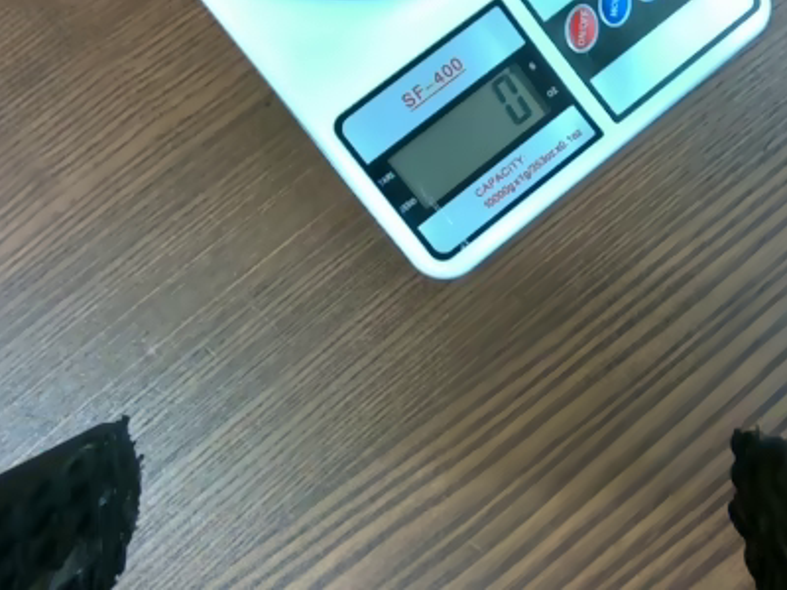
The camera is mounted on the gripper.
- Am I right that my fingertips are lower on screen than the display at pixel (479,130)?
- Yes.
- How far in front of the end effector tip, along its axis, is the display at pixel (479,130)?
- 4.9in.
